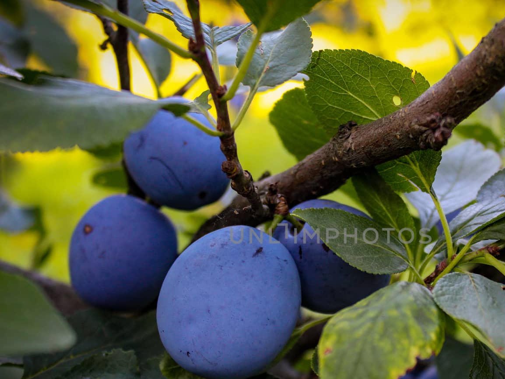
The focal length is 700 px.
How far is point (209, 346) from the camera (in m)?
0.175
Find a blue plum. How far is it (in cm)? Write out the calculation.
Location: (229, 304)
Opposite edges: (193, 371), (266, 234)
Size in pixels = sqrt((266 - 193)^2 + (371 - 234)^2) = 155 px
True size ≈ 4.0 cm
Distance from the camera = focal length * true size / size in pixels = 700 * 4.0 / 155 = 18.1 cm
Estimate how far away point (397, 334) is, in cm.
15.1
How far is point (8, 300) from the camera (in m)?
0.140
